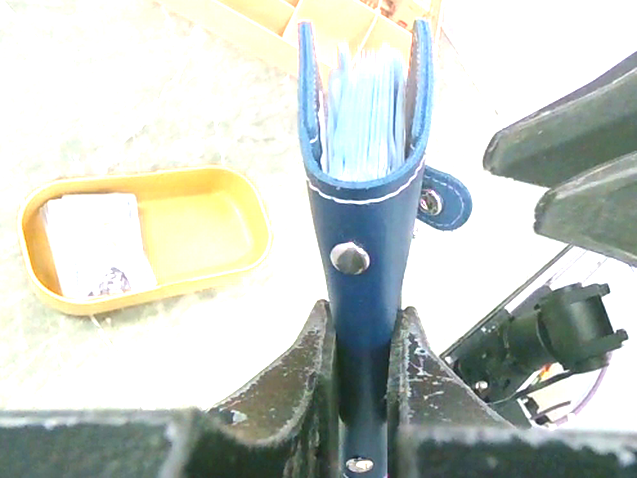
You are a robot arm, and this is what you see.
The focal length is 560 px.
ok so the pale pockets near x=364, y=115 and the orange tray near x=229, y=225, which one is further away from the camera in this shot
the orange tray
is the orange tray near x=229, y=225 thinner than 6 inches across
yes
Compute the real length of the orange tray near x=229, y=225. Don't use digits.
eight inches
